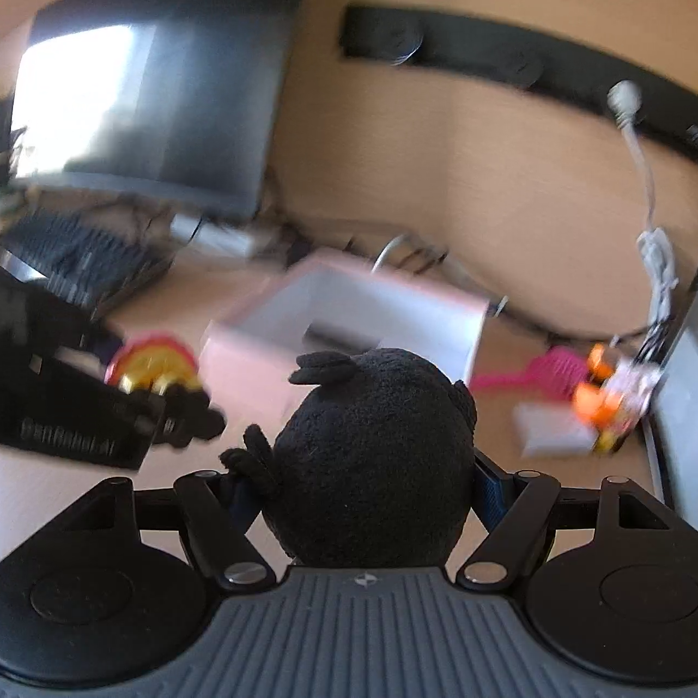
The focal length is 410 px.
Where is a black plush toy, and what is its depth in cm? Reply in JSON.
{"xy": [376, 453], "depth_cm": 10.0}
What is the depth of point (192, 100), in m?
0.422
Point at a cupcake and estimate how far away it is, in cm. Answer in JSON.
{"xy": [153, 366], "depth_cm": 17.8}
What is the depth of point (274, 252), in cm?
58.4
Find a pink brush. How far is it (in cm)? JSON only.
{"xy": [551, 371], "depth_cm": 42.4}
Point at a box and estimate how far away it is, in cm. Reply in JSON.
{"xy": [262, 366], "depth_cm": 28.9}
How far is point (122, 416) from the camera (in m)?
0.112
